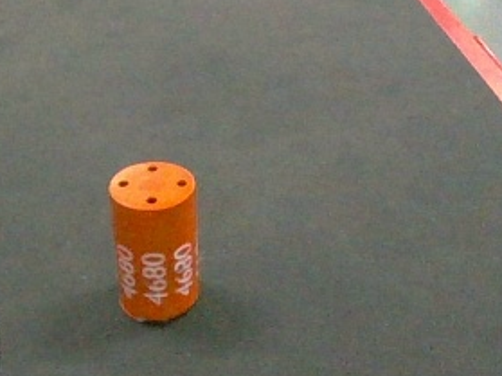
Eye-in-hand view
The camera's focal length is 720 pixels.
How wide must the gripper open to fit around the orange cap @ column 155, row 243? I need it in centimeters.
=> 4.4 centimeters
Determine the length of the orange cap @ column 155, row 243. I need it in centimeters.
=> 8.7 centimeters
